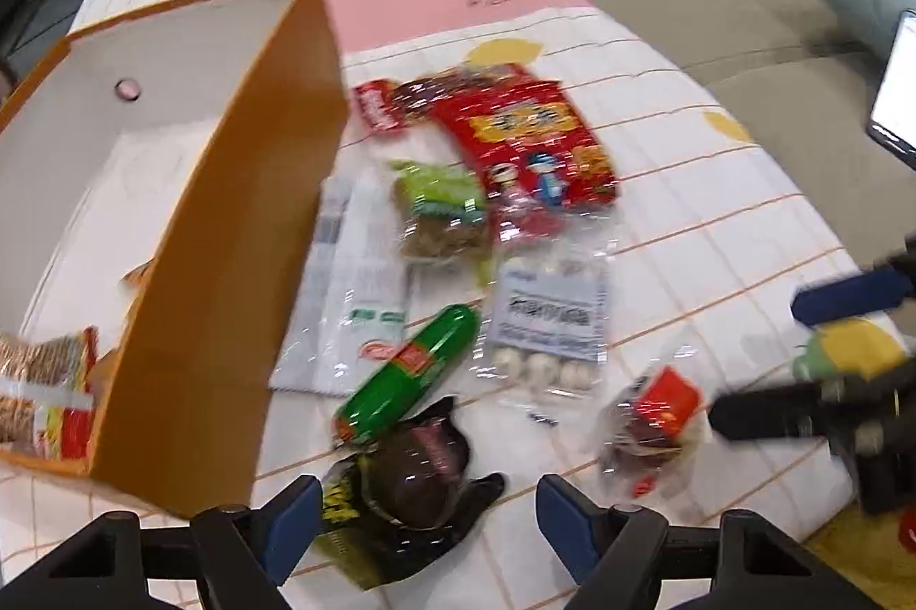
Where would you grab the small red-labelled packet at [658, 421], its left or right side, to pull it in toward the middle of the image?
1) left
2) right
Answer:
1)
If the arm must grab whichever item is horizontally nearer the right edge of the image, which does it take, the noodle packet at [38, 396] or the green sausage?
1) the noodle packet
2) the green sausage
Answer:
2)
Excluding the object nearer the right edge of the view, which one remains, the green sausage or the noodle packet at [38, 396]?
1) the noodle packet
2) the green sausage
Answer:
1)
If you cut the photo vertically between the small red-labelled packet at [658, 421] and the green pack, would the green pack be on the left-hand piece?
1) no
2) yes
Answer:
2)
